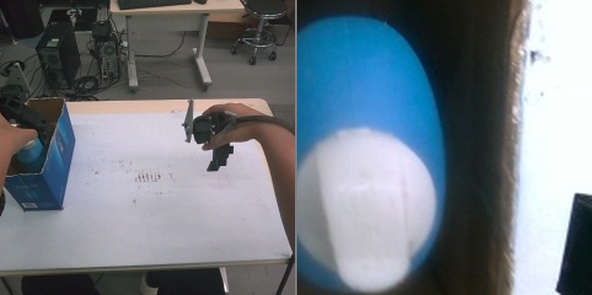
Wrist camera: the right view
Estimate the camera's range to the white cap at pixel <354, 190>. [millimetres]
about 85 millimetres
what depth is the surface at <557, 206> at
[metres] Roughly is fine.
about 0.32 metres
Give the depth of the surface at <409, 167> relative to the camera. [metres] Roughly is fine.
about 0.09 metres
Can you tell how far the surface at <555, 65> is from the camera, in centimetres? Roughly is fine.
about 31 centimetres
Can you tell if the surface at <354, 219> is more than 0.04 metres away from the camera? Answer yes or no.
yes
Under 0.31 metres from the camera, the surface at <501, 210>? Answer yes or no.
yes
